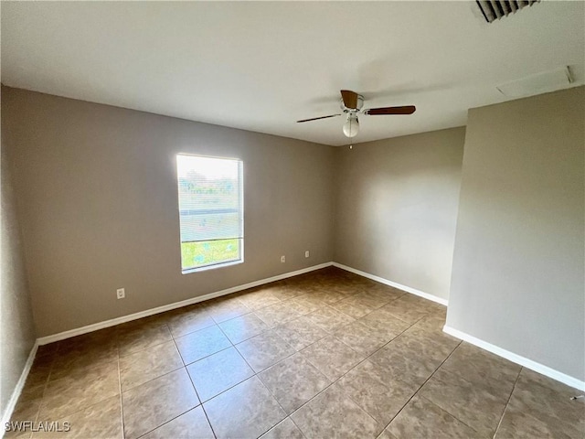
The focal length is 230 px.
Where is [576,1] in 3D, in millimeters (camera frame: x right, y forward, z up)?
(1291, 1041, 992)

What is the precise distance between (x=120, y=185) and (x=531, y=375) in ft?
14.7

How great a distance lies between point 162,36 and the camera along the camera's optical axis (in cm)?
133

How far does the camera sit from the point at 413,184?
356 centimetres

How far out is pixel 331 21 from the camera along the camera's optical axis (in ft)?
3.91

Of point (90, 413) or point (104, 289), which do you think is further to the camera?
point (104, 289)

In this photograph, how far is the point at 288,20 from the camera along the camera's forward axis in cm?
120

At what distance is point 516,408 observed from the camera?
1745 mm

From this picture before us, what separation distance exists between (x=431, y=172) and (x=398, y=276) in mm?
1748

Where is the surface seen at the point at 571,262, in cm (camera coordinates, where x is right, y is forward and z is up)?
(234, 192, -36)

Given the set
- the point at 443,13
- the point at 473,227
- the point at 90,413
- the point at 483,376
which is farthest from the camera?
the point at 473,227

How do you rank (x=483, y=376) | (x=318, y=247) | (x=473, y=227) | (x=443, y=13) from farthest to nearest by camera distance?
(x=318, y=247), (x=473, y=227), (x=483, y=376), (x=443, y=13)

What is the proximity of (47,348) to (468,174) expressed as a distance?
15.1ft

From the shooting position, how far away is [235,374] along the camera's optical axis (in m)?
2.00

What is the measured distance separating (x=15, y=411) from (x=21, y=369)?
373 mm

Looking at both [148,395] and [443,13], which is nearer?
[443,13]

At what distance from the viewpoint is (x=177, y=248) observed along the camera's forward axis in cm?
303

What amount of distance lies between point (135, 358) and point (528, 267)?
148 inches

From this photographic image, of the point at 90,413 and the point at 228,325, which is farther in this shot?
the point at 228,325

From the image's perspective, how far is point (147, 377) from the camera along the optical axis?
1947mm

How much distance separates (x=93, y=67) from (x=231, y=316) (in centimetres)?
273

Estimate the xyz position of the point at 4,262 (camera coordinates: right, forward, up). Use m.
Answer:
(-2.18, 1.73, -0.33)

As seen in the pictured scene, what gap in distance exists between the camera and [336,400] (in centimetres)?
177
